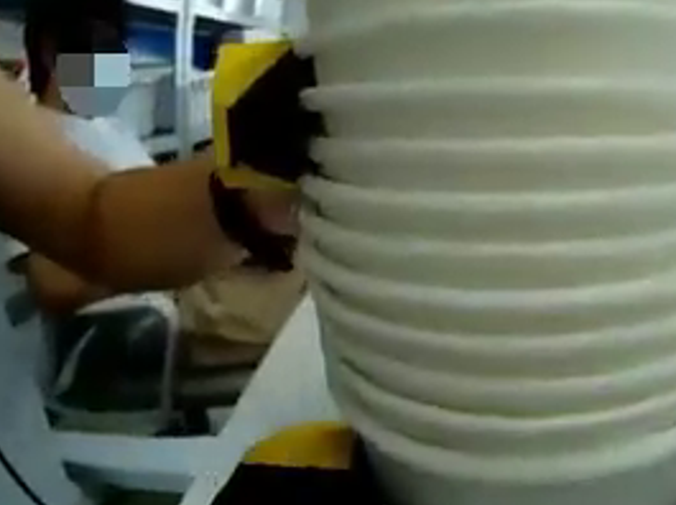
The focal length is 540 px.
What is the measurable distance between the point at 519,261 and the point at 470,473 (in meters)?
0.03

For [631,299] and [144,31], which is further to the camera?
[144,31]

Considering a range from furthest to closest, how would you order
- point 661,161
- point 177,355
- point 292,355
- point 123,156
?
point 123,156 > point 177,355 > point 292,355 > point 661,161

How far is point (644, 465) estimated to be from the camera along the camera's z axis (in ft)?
0.20

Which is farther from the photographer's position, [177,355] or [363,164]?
[177,355]

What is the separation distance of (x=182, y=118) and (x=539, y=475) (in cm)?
225.9

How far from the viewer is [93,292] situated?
0.77 meters

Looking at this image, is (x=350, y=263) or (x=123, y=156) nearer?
(x=350, y=263)

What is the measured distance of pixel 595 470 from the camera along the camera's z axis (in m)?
0.06

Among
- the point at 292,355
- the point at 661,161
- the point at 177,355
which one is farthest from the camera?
the point at 177,355

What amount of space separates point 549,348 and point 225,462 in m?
0.24

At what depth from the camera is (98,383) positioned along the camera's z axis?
93.1 centimetres

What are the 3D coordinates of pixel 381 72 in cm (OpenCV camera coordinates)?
(0.5, -2.1, 6.2)

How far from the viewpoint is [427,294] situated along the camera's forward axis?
63mm

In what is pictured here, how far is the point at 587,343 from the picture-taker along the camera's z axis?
0.185ft

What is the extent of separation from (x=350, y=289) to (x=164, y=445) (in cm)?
44.9

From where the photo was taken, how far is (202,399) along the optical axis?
89.2 cm

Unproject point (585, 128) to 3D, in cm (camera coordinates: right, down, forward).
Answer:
(2.6, -1.3, 5.1)

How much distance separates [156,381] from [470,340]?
89.9 centimetres

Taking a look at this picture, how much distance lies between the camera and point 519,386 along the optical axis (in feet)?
0.20

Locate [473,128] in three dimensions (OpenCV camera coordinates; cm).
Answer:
(1.4, -1.3, 5.6)

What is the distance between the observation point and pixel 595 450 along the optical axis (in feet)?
0.20
